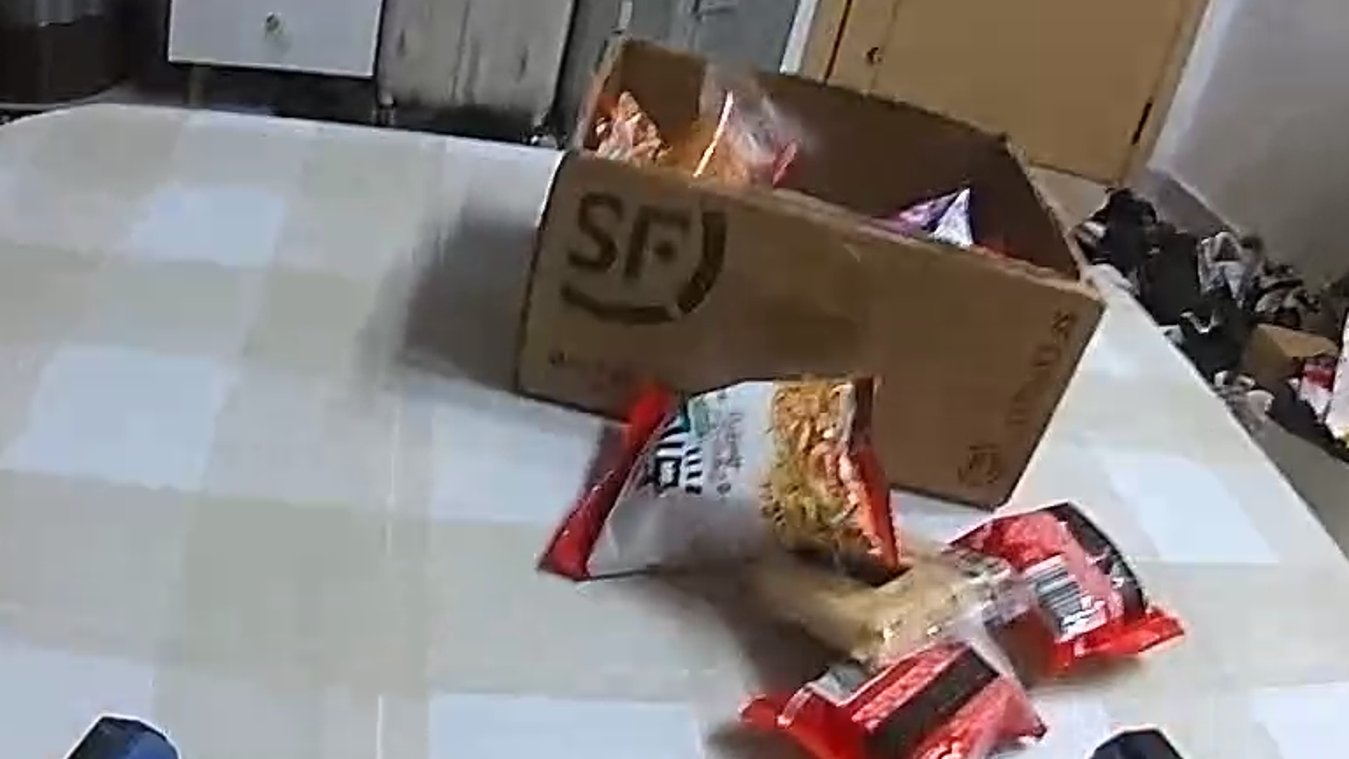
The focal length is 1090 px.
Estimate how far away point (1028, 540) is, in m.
0.397
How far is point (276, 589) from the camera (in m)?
0.336
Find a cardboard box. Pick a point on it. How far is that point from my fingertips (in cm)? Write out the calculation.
Where the fingertips would meet: pixel (629, 708), depth ≈ 13.1 cm
Cardboard box: pixel (675, 280), depth ≈ 43.7 cm
Forward = object depth - fingertip depth = 43.7 - 13.1 = 30.6 cm
Right of the fingertips ≈ 1.8 cm
Down from the fingertips ≈ -9.4 cm
Straight-line distance = √(forward² + right² + down²) = √(30.6² + 1.8² + (-9.4)²) = 32.1 cm
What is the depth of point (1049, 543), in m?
0.397
